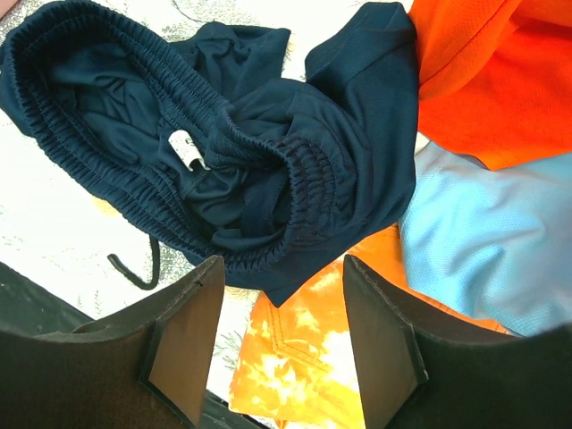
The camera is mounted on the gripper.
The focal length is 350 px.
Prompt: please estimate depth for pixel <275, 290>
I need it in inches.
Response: approx. 10.8 inches

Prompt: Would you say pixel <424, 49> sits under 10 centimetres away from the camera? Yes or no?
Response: no

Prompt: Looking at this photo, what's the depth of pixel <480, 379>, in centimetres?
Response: approx. 4.9 centimetres

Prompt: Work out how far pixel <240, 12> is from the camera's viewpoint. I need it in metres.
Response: approx. 0.318 metres

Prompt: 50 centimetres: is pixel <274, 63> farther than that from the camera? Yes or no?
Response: no

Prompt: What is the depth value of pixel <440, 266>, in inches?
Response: approx. 9.4 inches

